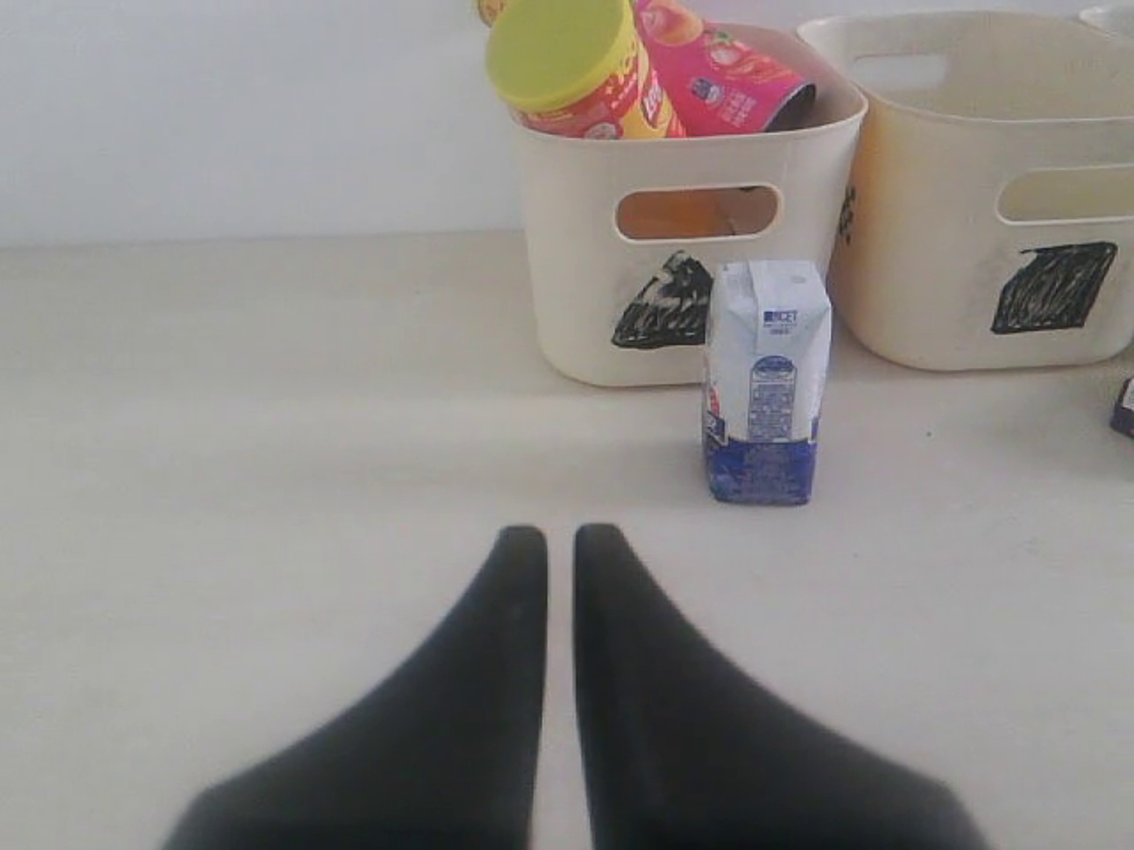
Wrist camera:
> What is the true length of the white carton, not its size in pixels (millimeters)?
108
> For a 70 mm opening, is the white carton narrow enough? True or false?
true
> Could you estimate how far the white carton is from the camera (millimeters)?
346
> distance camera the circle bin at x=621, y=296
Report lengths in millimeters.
447
